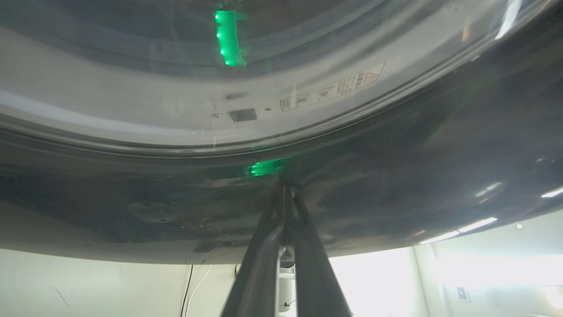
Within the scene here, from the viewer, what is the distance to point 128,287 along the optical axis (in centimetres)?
60.1

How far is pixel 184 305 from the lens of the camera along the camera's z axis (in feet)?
2.73

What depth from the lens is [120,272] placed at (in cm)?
57.6

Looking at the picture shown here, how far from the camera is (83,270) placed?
465 mm

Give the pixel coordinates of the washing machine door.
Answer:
(418, 154)

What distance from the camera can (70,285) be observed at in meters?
0.43

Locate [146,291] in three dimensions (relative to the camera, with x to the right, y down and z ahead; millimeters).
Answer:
(-440, 383, 673)

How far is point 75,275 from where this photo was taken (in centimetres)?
44.4

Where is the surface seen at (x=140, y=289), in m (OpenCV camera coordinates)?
(-0.442, 0.364, 0.648)

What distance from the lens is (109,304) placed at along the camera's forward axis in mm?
521

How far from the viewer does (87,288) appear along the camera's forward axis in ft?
1.53
